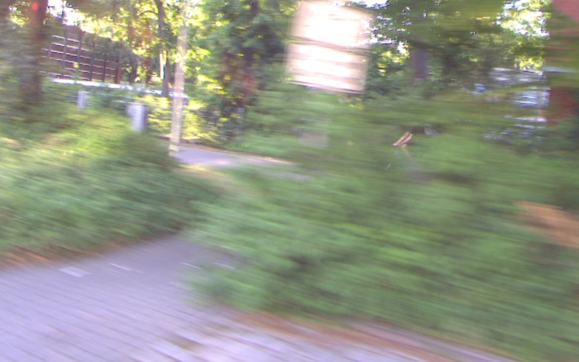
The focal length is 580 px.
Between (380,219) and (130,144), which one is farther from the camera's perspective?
(130,144)

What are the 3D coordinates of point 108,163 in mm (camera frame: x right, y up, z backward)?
(-2695, 262, -8686)

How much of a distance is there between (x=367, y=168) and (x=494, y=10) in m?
1.76

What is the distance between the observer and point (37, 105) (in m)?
9.48

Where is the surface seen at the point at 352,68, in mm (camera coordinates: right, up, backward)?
(530, 909, -4778)

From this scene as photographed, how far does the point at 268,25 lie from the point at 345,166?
15.8 meters

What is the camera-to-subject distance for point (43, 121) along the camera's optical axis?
915 centimetres

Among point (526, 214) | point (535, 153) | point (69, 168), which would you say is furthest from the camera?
point (535, 153)

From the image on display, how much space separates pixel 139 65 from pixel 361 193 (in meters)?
59.8

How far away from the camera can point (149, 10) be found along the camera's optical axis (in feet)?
139

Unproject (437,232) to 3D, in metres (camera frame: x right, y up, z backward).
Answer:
(1.09, -0.36, -4.26)

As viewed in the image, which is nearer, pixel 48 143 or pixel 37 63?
pixel 48 143

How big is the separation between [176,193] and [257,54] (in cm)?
1490

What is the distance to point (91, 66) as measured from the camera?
217 feet

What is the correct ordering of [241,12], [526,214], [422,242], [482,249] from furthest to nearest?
[241,12], [526,214], [422,242], [482,249]

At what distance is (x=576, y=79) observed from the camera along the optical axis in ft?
15.0

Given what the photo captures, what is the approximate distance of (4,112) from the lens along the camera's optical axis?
8.50 metres

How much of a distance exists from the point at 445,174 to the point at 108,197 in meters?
3.52

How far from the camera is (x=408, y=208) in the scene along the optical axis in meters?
4.53

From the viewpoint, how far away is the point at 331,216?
200 inches

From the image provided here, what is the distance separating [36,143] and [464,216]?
20.6 feet

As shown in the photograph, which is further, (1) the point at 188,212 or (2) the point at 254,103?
(2) the point at 254,103

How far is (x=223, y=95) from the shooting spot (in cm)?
2003
